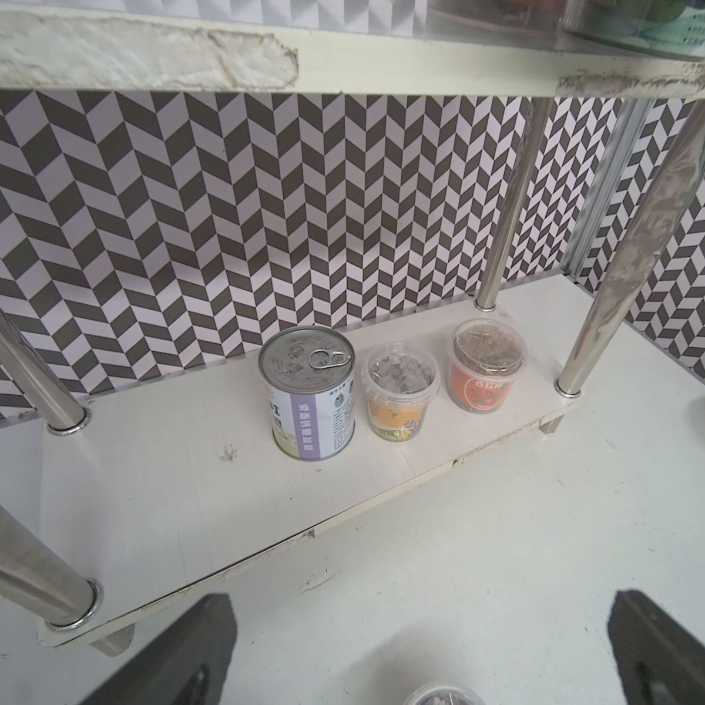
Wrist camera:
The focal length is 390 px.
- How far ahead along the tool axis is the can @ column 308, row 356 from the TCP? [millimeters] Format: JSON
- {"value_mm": 226}
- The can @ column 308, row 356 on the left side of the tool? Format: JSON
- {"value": true}
